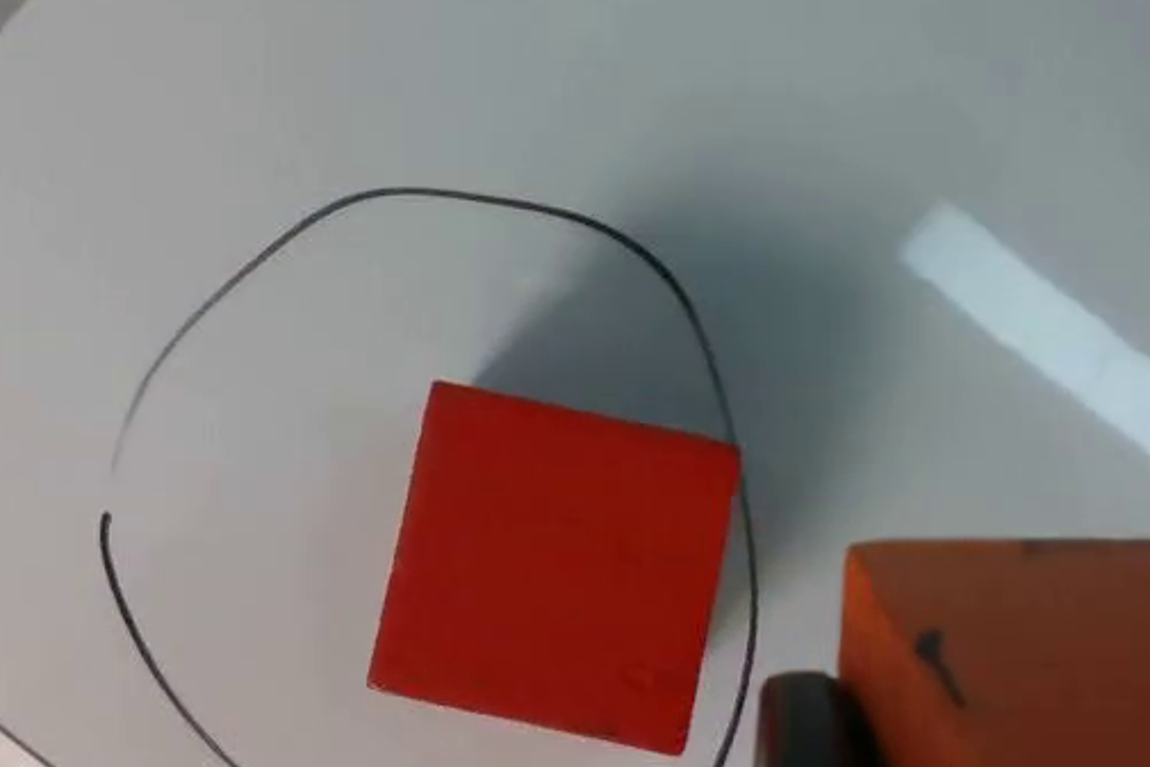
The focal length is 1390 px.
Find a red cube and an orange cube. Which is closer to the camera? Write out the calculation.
Red cube: at (556, 563), depth ≈ 21.5 cm
Orange cube: at (1101, 718), depth ≈ 9.3 cm
Depths: 9.3 < 21.5
Answer: orange cube
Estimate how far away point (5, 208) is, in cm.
27.2
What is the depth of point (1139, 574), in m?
0.12
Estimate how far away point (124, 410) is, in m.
0.27
